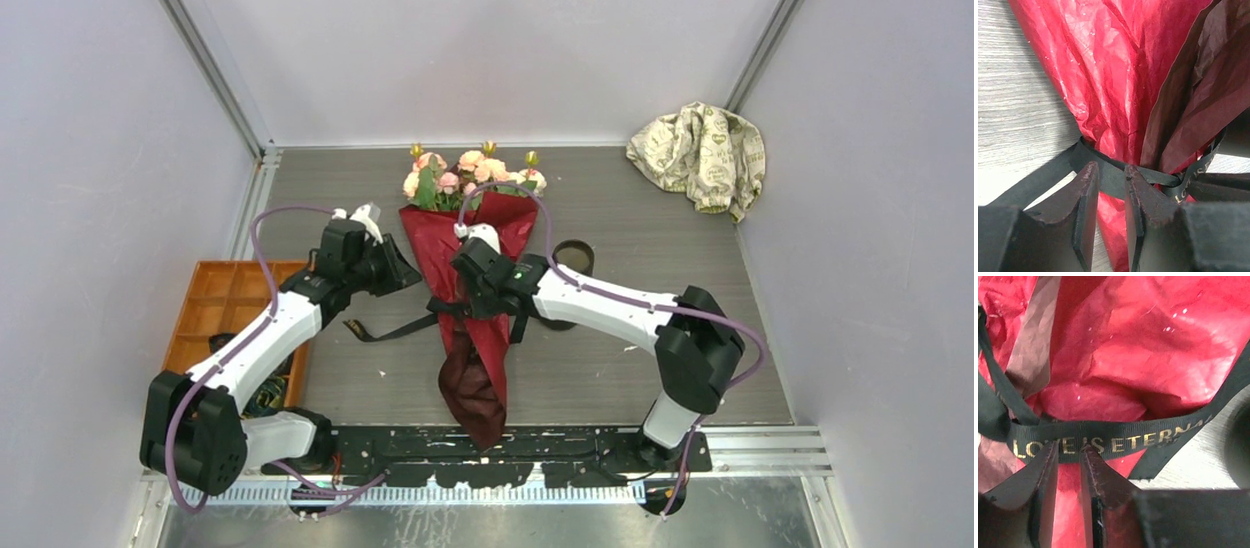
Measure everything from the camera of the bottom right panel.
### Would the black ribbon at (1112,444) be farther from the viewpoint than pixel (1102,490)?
yes

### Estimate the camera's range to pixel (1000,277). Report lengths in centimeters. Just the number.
16.8

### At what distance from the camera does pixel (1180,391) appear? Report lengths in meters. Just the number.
0.146

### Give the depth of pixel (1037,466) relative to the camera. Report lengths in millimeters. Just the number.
102

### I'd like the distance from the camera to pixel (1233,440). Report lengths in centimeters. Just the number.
22.9

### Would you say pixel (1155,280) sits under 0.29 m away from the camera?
yes

